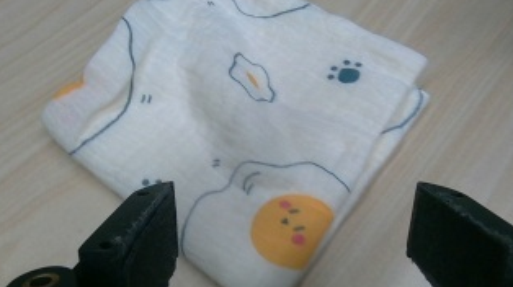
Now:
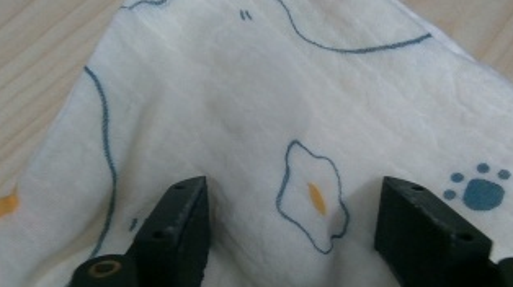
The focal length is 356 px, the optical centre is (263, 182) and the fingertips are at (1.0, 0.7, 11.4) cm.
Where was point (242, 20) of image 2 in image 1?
[209, 5]
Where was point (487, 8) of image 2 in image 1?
out of view
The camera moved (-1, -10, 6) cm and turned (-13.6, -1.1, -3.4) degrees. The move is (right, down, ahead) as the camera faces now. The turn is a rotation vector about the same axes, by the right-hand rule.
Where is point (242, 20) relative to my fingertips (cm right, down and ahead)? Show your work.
Same point in image 1: (209, 5)
Lens distortion: small
With the camera's turn undone = (209, 5) rotated by (13.6, 1.1, 3.4) degrees = (223, -120)
Disparity in y = -120 - 20 = -140 px
Pixels from centre = -120 - 182 = -302 px
Depth = (focal length * move down - pixels from centre * move ahead) / disparity = (356 * (-10) - (-302) * 6) / (-140) = (-3560 - (-1812)) / (-140) = -1748 / (-140) = 12.5 cm
Right of the camera = (x - centre x) * depth / focal length = (242 - 263) * 12.5 / 356 = -0.7 cm
Down from the camera = (y - centre y) * depth / focal length = (20 - 182) * 12.5 / 356 = -5.7 cm
From the fingertips = (right, down, depth) - fingertips = (-0.7, -5.7, 12.5) - (1.0, 0.7, 11.4) = (-1.7, -6.4, 1.1) cm
Between the fingers? no
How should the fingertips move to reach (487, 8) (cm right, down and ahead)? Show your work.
Same point in image 1: out of view, so can't triangulate
Depth by eye ~ 13.0 cm
Right of the camera = (x - centre x) * depth / focal length = (487 - 263) * 13.0 / 356 = 8.2 cm
Down from the camera = (y - centre y) * depth / focal length = (8 - 182) * 13.0 / 356 = -6.4 cm
From the fingertips = (right, down, depth) - fingertips = (8.2, -6.4, 13.0) - (1.0, 0.7, 11.4) = (7.2, -7.1, 1.6) cm
Between the fingers? no
